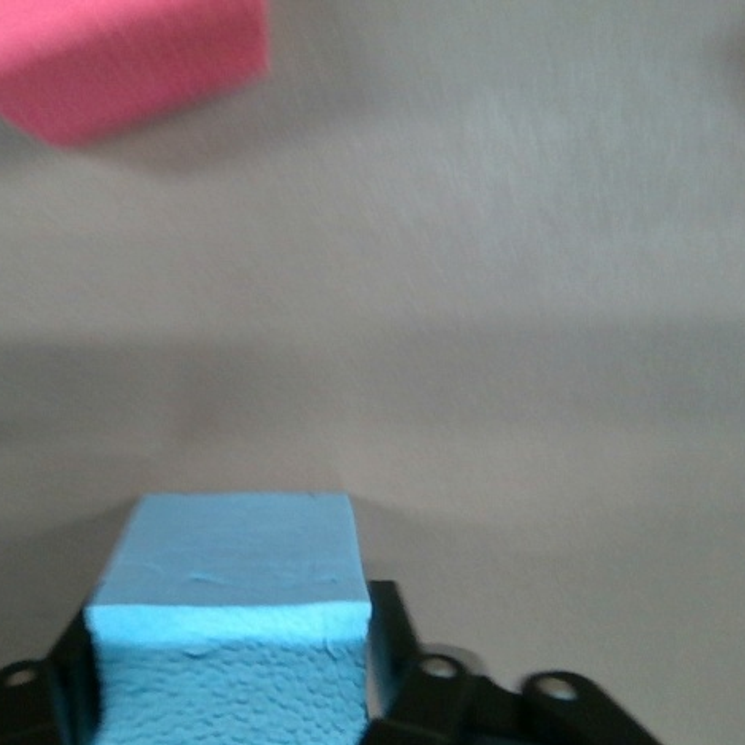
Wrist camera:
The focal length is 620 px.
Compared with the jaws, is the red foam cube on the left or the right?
Left
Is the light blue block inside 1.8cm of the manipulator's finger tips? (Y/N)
N
